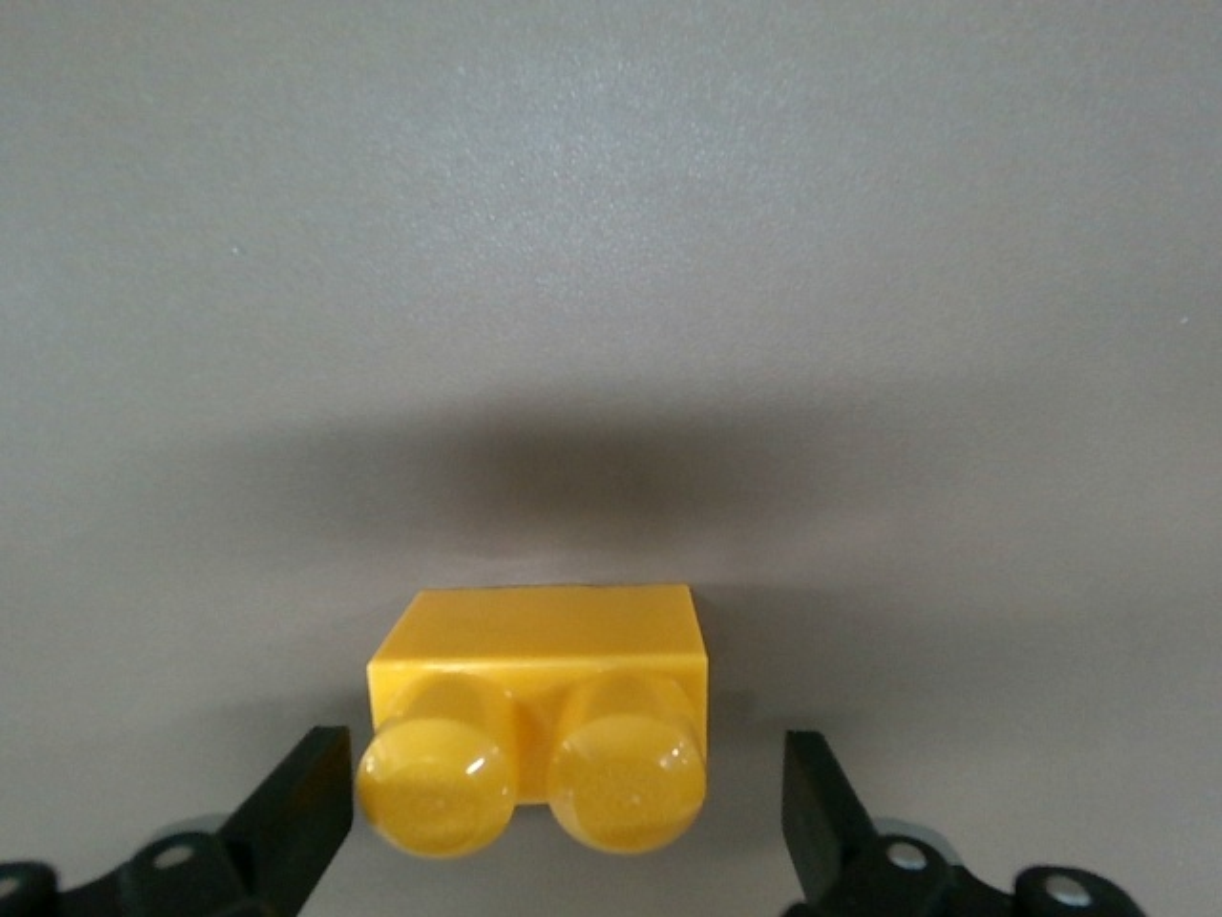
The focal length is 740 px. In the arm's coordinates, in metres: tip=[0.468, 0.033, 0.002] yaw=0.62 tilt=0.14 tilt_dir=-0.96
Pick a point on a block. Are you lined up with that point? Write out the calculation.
Block: at (535, 719)
Going straight down, the gripper lands at: (573, 721)
Error right in the picture: about -0.005 m
Error up in the picture: about 0.019 m
Picture right, in the arm's axes = (cos(yaw), sin(yaw)) = (cos(0.62), sin(0.62)) = (0.814, 0.581)
Picture up, in the arm's axes = (-sin(yaw), cos(yaw)) = (-0.581, 0.814)
Move = error right * picture right + error up * picture up = -0.005 * (0.814, 0.581) + 0.019 * (-0.581, 0.814) = (-0.015, 0.013) m
Goal = tip + move = (0.468, 0.033) + (-0.015, 0.013) = (0.453, 0.046) m
Distance to move = sqrt((-0.015)^2 + 0.013^2) = 0.01985 m
Lined up (within 0.02 m)? 0.01985 < 0.02, so yes
